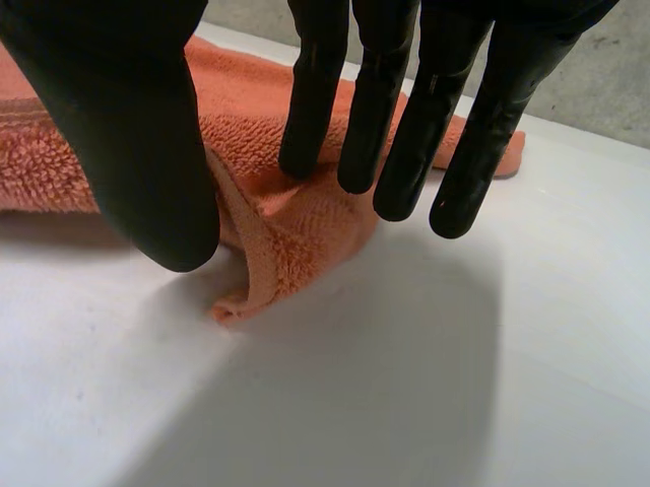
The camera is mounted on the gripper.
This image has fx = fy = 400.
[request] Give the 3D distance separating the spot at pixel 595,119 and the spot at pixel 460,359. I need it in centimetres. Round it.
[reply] 50cm or so.
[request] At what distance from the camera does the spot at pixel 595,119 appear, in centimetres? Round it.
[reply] Somewhere near 54cm.
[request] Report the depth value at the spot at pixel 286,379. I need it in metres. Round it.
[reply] Close to 0.19m.
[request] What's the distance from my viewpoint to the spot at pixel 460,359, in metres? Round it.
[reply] Roughly 0.21m.
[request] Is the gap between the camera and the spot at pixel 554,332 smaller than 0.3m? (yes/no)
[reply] yes
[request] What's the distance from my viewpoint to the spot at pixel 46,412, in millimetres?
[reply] 162mm, roughly.
